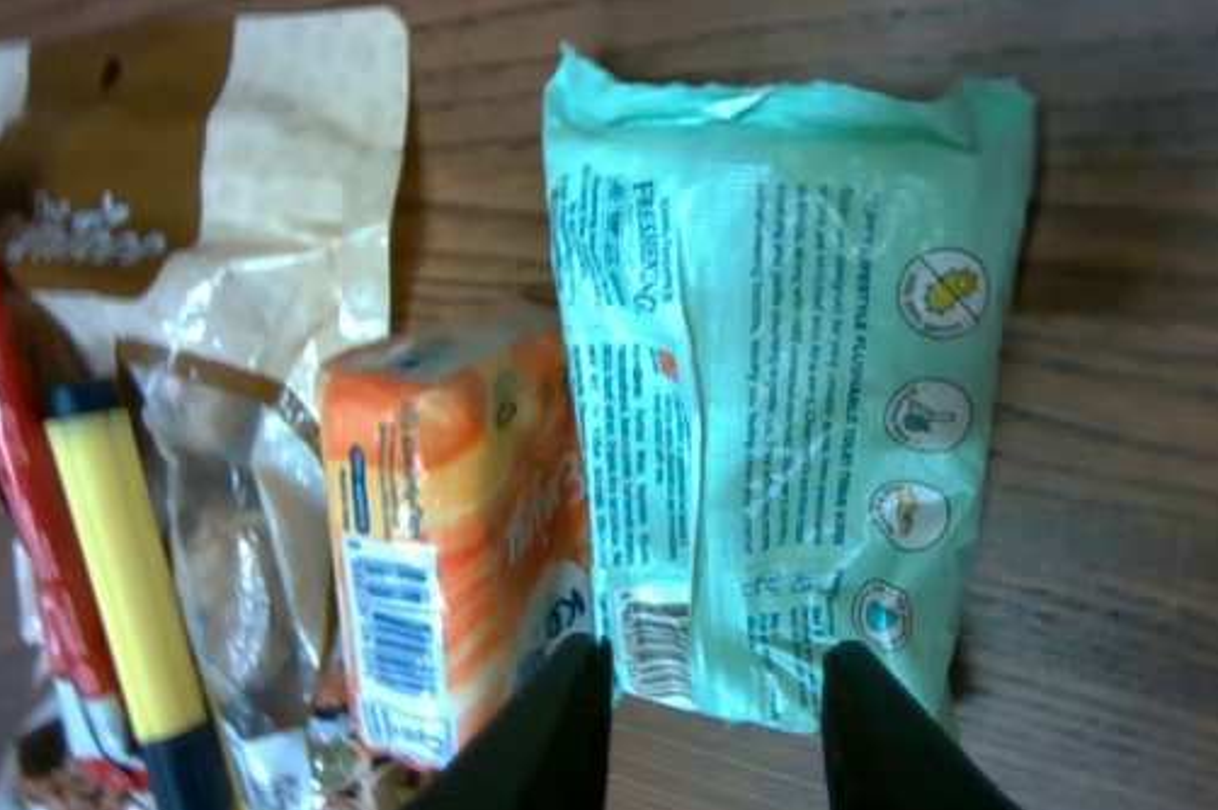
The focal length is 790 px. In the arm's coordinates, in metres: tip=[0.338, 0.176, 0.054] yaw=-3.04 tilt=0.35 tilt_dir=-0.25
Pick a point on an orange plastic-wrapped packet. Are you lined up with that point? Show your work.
Orange plastic-wrapped packet: at (447, 413)
Where the gripper would land: (797, 536)
Offset right in the picture ≈ -0.047 m
Offset up in the picture ≈ 0.023 m
Picture right, in the arm's axes = (cos(yaw), sin(yaw)) = (cos(-3.04), sin(-3.04)) = (-0.995, -0.101)
Picture up, in the arm's axes = (-sin(yaw), cos(yaw)) = (0.101, -0.995)
Move = offset right × picture right + offset up × picture up = -0.047 × (-0.995, -0.101) + 0.023 × (0.101, -0.995) = (0.049, -0.018) m
Goal = tip + move = (0.338, 0.176) + (0.049, -0.018) = (0.387, 0.158) m
Distance to move = √(0.049² + (-0.018)²) = 0.052 m
Lined up (within 0.02 m)? 0.052 ≥ 0.02, so no
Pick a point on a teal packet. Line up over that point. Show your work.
Teal packet: at (787, 219)
Where the gripper would land: (797, 536)
Offset right in the picture ≈ -0.003 m
Offset up in the picture ≈ 0.051 m
Picture right, in the arm's axes = (cos(yaw), sin(yaw)) = (cos(-3.04), sin(-3.04)) = (-0.995, -0.101)
Picture up, in the arm's axes = (-sin(yaw), cos(yaw)) = (0.101, -0.995)
Move = offset right × picture right + offset up × picture up = -0.003 × (-0.995, -0.101) + 0.051 × (0.101, -0.995) = (0.008, -0.050) m
Goal = tip + move = (0.338, 0.176) + (0.008, -0.050) = (0.346, 0.126) m
Distance to move = √(0.008² + (-0.050)²) = 0.051 m
Lined up before moving (within 0.02 m)? 0.051 ≥ 0.02, so no
